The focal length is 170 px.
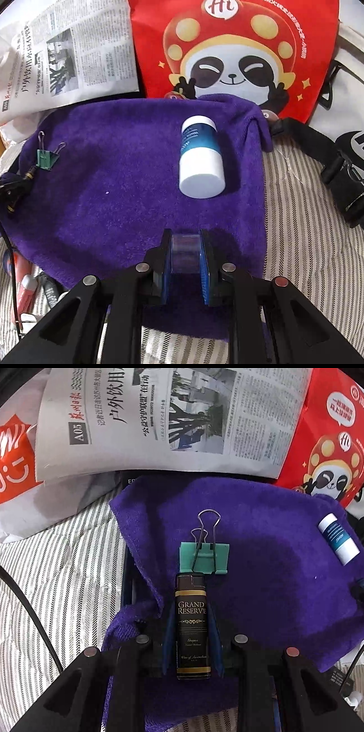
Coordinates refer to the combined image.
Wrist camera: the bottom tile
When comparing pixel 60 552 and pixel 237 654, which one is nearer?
pixel 237 654

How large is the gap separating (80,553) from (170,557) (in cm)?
9.7

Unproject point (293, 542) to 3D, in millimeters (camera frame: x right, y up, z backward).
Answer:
(139, 12, -183)

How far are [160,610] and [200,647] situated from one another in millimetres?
37

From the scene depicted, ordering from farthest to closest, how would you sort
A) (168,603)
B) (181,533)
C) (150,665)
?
(181,533)
(168,603)
(150,665)

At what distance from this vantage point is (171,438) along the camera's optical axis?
0.137m

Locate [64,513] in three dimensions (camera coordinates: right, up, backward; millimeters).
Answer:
(-144, 47, -172)

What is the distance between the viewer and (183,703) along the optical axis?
86 millimetres

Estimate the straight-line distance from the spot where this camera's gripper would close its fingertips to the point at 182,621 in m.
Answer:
0.018

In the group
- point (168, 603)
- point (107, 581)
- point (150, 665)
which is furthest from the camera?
point (107, 581)

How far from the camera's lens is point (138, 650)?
6.5cm

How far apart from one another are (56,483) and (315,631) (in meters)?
0.294

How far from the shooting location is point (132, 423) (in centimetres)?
10.8

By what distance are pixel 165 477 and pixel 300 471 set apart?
19.1cm

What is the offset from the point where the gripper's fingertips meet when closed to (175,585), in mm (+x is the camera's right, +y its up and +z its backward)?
(-11, 17, -1)

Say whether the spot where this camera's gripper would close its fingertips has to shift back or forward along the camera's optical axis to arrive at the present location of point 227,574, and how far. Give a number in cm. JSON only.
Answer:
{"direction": "forward", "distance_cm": 2.2}

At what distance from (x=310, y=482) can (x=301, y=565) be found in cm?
14.1

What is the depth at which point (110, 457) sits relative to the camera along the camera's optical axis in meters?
0.096

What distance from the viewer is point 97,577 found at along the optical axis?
14.6 cm

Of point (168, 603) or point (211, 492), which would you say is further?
point (211, 492)

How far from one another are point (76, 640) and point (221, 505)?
20.3 cm

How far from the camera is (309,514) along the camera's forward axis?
21.2 cm

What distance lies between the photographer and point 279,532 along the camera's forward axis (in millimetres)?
190

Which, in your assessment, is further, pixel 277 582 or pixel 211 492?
pixel 211 492

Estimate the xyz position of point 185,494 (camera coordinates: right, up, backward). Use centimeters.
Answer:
(0.3, 6.1, -18.4)

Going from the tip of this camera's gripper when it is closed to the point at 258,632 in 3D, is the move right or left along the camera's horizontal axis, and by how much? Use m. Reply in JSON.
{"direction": "right", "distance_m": 0.056}

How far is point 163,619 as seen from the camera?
0.311 feet
